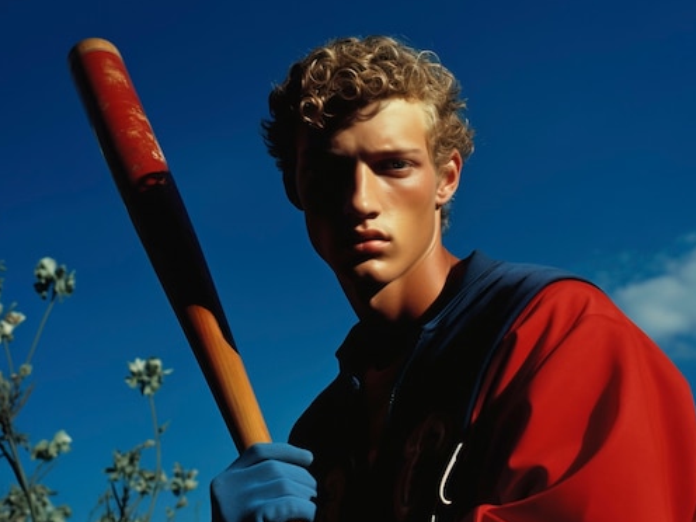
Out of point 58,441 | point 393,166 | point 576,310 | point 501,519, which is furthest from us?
point 58,441

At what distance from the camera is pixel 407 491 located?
2.12 m

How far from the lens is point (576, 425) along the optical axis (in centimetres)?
180

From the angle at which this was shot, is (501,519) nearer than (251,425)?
Yes

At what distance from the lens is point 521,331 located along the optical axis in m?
2.04

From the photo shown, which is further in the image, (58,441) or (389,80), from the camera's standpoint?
(58,441)

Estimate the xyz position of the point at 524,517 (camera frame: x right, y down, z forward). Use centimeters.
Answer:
(32, 46, 171)

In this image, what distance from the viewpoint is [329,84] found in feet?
8.24

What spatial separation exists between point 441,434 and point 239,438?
0.64 meters

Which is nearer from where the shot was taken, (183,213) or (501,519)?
(501,519)

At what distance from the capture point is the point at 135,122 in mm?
2821

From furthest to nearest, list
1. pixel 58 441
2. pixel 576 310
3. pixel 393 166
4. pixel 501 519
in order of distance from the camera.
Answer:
pixel 58 441
pixel 393 166
pixel 576 310
pixel 501 519

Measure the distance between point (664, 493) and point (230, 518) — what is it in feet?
3.40

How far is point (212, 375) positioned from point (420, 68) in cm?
101

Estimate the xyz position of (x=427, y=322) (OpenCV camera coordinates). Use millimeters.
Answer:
(204, 157, 2448)

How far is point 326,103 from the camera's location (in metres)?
2.50

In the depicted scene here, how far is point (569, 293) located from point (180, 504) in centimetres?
466

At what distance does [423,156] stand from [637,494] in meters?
1.09

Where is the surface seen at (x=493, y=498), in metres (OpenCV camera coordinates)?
(0.28, 0.46, 1.82)

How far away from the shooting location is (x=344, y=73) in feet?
8.28

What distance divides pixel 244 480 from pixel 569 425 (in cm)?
87

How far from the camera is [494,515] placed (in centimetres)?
173

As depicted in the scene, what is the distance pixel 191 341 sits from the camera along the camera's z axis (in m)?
2.68
